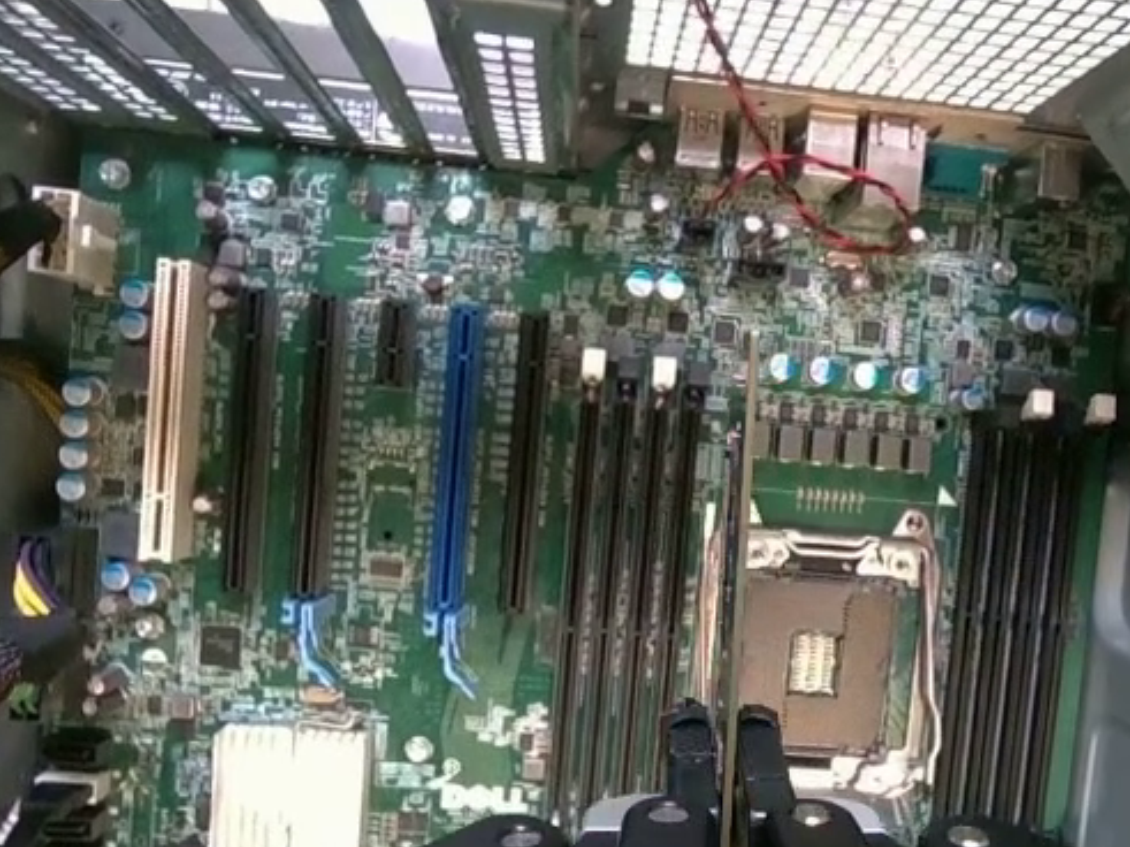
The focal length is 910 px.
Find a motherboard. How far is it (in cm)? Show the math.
Pixel: (422, 431)
Edges: (575, 821), (577, 177)
Apparent size = √((577 - 575)² + (821 - 177)²) = 644 px
Real size ≈ 19.9 cm
Distance = focal length · real size / apparent size = 910 · 19.9 / 644 = 28.1 cm
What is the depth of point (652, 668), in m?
0.283
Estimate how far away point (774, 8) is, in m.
0.197
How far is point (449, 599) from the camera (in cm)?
26.9
